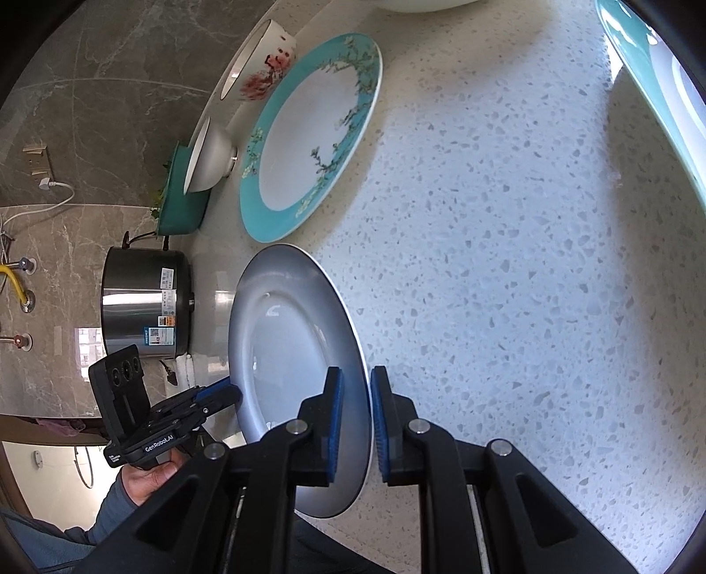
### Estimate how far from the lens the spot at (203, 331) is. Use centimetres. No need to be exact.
41

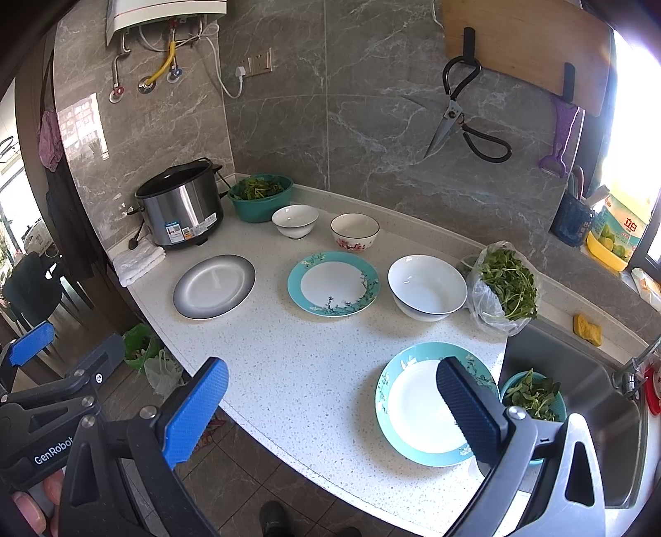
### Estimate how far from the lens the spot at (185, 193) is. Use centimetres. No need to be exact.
53

